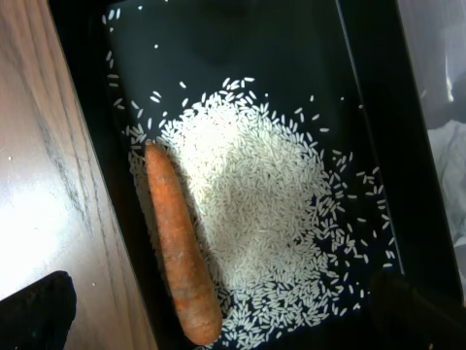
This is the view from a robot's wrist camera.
does the orange stick fall within 16 centimetres of gripper tips
Yes
